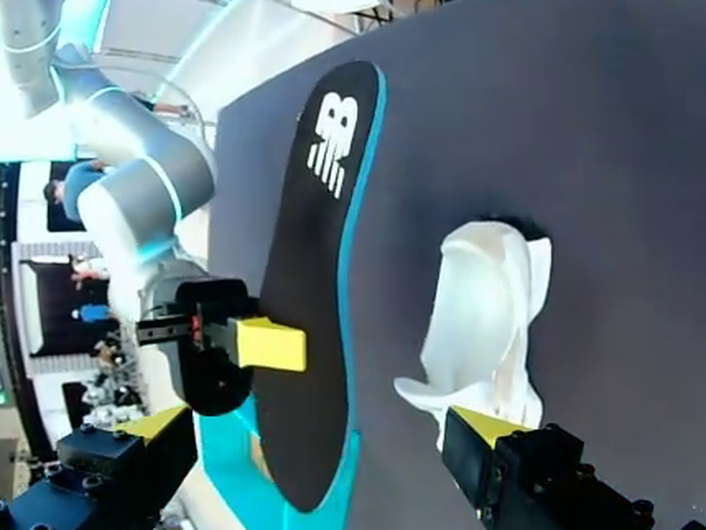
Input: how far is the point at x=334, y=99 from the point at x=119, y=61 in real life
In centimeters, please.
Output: About 504.0 centimetres
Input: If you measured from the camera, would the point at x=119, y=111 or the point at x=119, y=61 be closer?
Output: The point at x=119, y=111
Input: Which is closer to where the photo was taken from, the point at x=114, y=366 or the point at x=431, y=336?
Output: The point at x=431, y=336
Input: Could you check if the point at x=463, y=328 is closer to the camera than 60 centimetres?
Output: Yep
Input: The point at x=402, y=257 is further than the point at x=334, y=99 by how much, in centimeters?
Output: About 28.0 centimetres
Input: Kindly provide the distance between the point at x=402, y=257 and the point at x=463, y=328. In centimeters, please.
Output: About 16.1 centimetres
